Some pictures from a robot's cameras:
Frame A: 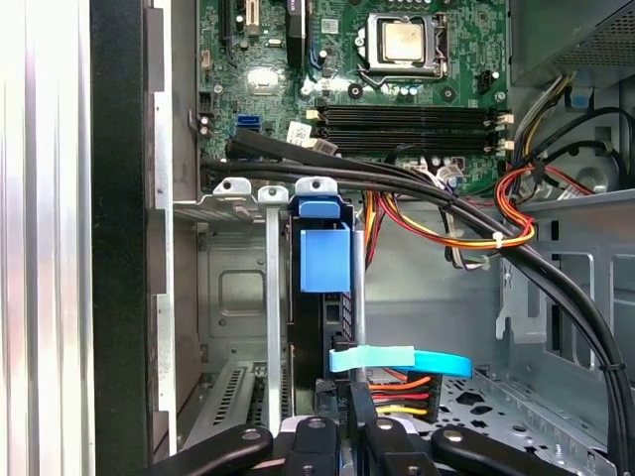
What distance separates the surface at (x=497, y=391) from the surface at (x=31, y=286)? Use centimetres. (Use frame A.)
36.1 centimetres

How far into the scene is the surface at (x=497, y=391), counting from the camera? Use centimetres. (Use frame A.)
28.2 centimetres

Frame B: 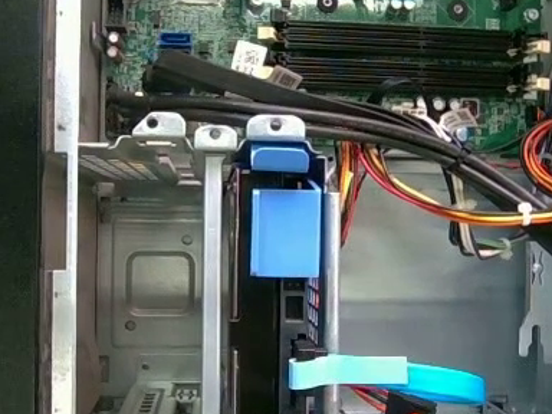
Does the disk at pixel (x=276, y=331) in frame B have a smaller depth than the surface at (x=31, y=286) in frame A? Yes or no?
yes

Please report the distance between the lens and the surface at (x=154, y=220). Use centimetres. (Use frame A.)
14.6 centimetres

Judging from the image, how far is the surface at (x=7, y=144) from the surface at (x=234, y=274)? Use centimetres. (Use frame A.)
20.1 centimetres

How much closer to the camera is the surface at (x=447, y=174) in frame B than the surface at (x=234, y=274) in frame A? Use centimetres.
4.4 centimetres

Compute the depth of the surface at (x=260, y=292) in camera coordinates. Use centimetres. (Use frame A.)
31.2 centimetres

